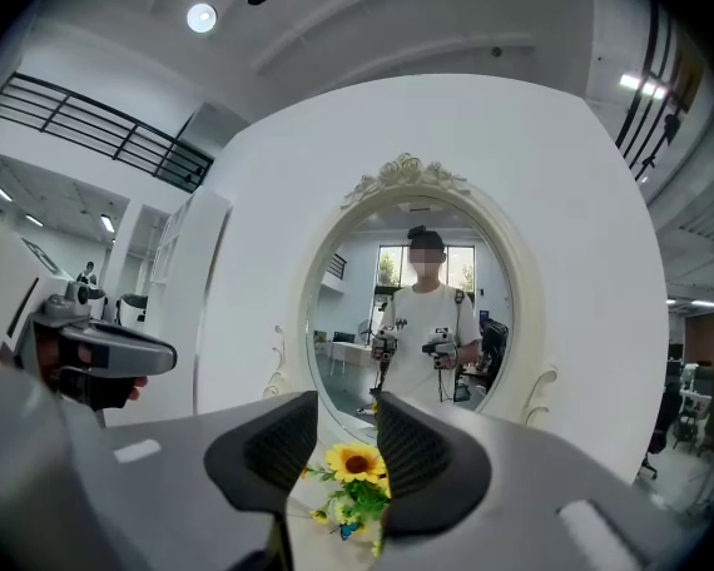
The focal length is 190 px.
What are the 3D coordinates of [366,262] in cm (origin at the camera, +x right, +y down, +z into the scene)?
(2.3, -5.7, 46.0)

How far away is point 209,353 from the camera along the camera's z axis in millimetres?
821

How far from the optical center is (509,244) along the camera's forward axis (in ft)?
0.95

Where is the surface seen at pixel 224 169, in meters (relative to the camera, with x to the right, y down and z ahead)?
(-1.458, -1.332, 1.681)

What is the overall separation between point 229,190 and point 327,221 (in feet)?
4.45

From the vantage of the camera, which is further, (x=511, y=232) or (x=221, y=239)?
(x=221, y=239)

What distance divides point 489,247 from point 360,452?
439 mm

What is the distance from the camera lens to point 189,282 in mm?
933

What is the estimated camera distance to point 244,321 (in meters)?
0.65

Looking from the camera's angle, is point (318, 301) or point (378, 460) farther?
point (318, 301)

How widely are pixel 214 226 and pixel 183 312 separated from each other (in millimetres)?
604

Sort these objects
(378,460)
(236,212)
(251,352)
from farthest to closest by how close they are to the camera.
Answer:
(236,212) > (251,352) > (378,460)

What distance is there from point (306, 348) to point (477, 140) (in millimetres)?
690

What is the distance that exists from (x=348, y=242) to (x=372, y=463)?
46.9cm

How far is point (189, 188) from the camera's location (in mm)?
2491

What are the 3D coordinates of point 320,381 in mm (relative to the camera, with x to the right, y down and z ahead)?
(-90, 237, 427)

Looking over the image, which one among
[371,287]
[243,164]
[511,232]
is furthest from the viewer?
[243,164]

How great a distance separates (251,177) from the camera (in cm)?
103.1

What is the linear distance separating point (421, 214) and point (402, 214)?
4.5 cm

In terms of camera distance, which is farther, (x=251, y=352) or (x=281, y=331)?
(x=251, y=352)

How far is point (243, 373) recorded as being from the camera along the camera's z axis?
58.1 centimetres

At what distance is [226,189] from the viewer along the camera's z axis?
53.26 inches

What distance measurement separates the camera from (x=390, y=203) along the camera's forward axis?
1.469 feet
